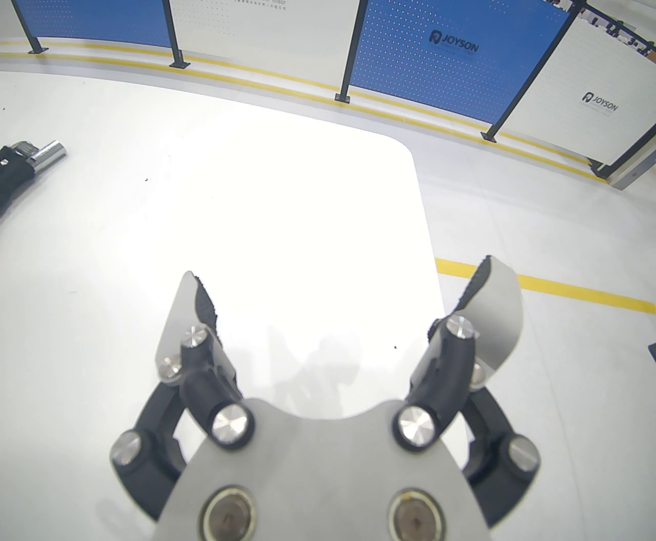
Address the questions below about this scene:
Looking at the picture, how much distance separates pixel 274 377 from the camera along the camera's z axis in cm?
18.9

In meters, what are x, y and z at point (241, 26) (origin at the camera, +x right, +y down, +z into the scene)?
(-0.684, -1.889, 1.880)

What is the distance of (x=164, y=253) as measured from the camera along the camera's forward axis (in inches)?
9.12

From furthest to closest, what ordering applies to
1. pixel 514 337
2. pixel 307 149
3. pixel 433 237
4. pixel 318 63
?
pixel 318 63
pixel 433 237
pixel 307 149
pixel 514 337

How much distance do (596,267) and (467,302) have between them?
7.132 feet

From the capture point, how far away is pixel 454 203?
5.194 ft

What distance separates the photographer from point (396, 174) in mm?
371

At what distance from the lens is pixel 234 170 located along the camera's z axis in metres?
0.312

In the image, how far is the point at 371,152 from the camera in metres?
0.391

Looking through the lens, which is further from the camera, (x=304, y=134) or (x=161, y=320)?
(x=304, y=134)

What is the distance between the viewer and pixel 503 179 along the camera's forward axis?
185.6cm

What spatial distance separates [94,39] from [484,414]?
3557 mm

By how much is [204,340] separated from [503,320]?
0.101 m

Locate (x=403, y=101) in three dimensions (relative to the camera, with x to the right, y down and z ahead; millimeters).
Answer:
(724, -1485, 2261)

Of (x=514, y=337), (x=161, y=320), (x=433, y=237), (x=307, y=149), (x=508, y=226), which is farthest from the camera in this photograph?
(x=508, y=226)

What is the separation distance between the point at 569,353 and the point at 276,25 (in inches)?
113.80

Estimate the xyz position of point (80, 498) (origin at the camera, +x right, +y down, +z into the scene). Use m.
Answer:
(-0.149, 0.145, 0.125)

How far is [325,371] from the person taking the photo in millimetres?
198

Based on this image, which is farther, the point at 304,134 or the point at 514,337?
the point at 304,134

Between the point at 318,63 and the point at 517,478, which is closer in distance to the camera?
the point at 517,478

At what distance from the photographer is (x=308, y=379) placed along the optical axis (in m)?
0.192

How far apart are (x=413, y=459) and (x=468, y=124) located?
2.922 metres

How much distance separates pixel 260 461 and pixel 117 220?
288 mm
